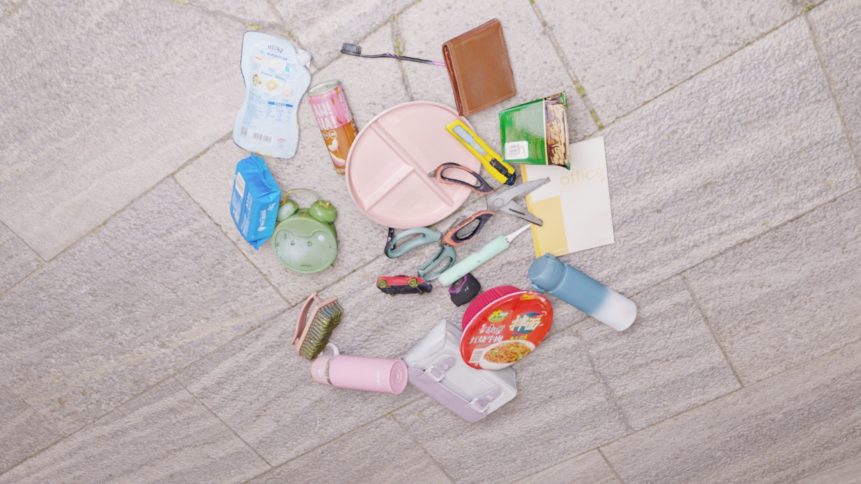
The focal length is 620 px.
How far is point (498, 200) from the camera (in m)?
1.035
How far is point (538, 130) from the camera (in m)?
0.910
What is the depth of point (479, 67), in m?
0.932
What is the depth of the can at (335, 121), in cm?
100.2
